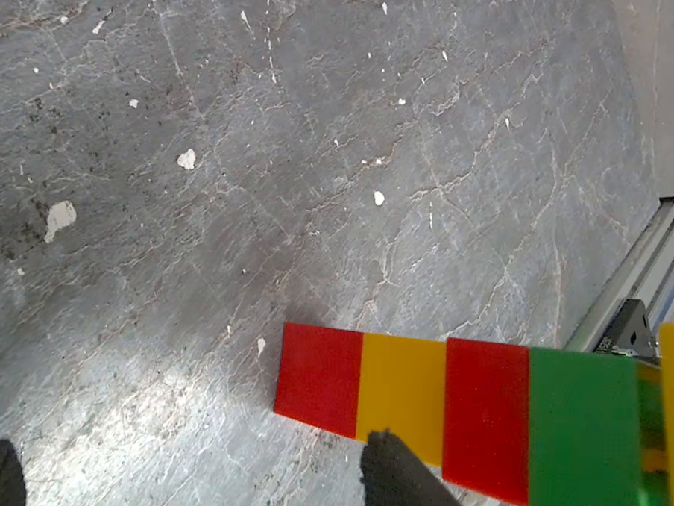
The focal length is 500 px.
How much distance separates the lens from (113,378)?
0.145 m

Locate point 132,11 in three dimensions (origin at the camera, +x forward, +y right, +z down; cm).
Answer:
(15.2, -6.8, -7.6)

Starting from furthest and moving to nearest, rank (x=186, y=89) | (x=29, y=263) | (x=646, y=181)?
(x=646, y=181), (x=186, y=89), (x=29, y=263)

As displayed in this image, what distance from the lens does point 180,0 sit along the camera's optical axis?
0.549ft

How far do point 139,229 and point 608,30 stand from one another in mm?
544

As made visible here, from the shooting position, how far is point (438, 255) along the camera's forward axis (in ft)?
0.955

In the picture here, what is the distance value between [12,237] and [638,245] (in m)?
0.555

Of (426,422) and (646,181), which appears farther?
(646,181)

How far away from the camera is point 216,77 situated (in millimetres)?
179

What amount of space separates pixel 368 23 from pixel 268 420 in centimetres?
18.2

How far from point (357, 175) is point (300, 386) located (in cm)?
9.7

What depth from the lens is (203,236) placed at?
17.2 cm

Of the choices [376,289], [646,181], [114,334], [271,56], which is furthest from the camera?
[646,181]

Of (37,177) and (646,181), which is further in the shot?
(646,181)

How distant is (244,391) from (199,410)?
20 mm

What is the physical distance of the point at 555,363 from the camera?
127 millimetres

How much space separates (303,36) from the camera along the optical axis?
8.56 inches

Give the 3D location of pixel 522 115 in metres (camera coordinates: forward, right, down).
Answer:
(0.385, 0.120, -0.091)

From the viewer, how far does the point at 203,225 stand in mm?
173

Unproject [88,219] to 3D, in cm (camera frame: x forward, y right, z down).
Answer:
(13.9, -7.5, -0.9)

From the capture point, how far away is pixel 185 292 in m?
0.166

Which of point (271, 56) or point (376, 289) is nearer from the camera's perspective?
point (271, 56)

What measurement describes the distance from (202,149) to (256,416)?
9.3 centimetres
